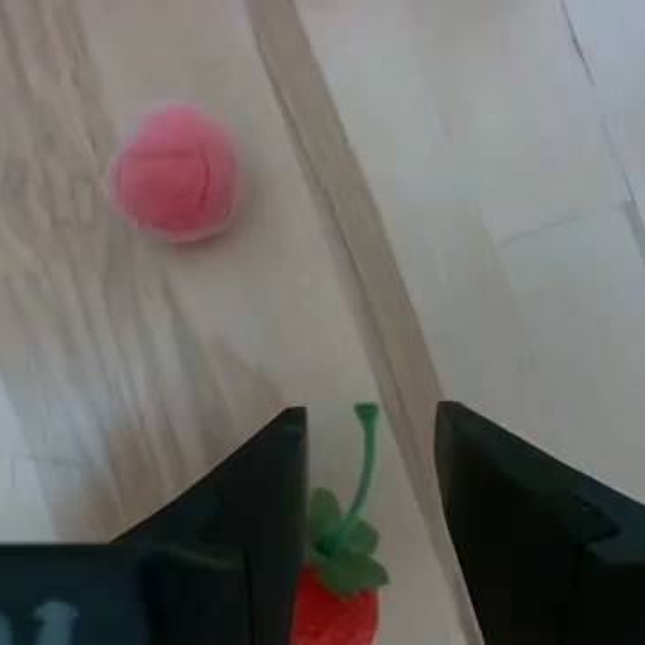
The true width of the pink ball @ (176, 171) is 3 centimetres.
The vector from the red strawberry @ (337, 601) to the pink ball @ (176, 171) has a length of 11 centimetres.
